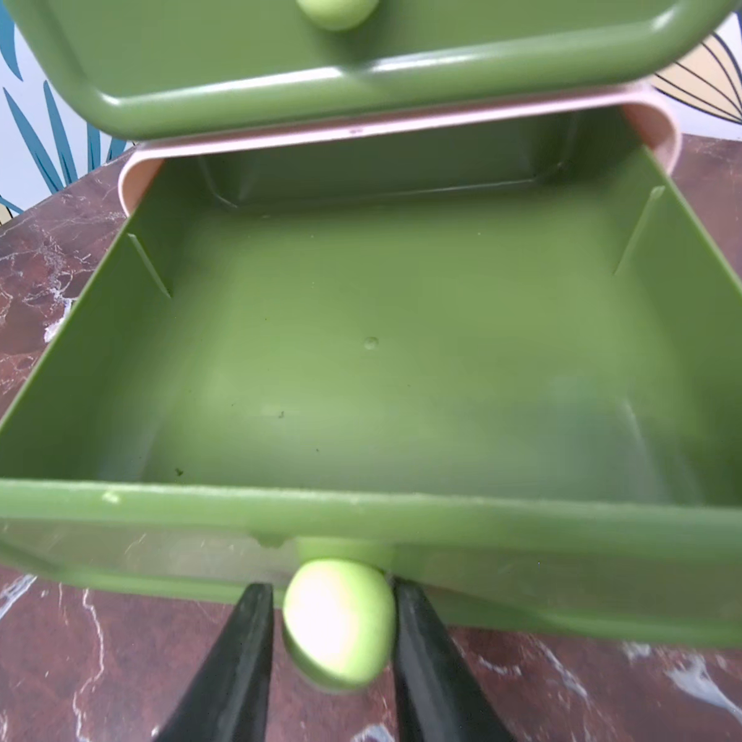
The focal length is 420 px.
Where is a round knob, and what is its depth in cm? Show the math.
Pixel: (337, 606)
Endpoints: (283, 625), (395, 625)
Apparent size = 395 − 283 = 112 px
Real size ≈ 2.2 cm
Depth = focal length × real size / apparent size = 420 × 2.2 / 112 = 8.3 cm
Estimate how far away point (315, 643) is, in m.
0.077
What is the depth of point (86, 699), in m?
0.184
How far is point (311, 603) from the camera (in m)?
0.079
